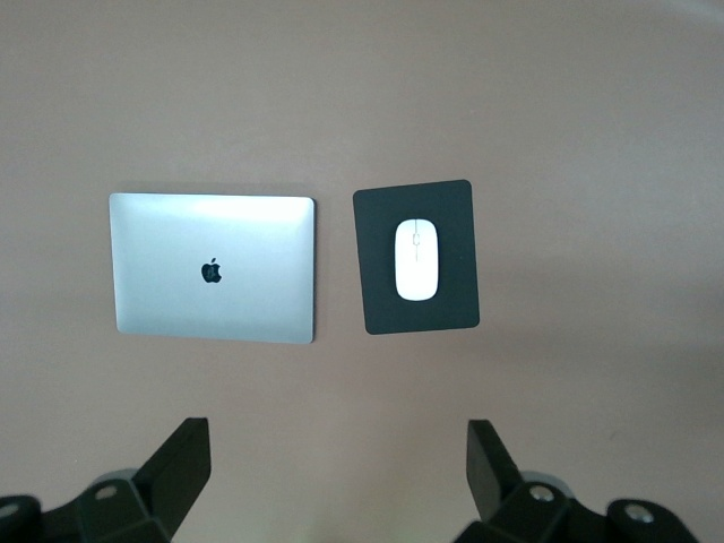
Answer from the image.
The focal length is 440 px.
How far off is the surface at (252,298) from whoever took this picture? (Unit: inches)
25.2in.
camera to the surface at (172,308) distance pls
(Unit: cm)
65.4cm.
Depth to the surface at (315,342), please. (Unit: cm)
65.1cm.
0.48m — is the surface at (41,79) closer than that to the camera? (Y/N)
N.
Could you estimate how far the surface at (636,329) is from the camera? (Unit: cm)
61.1cm.
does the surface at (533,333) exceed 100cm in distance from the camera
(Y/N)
N.
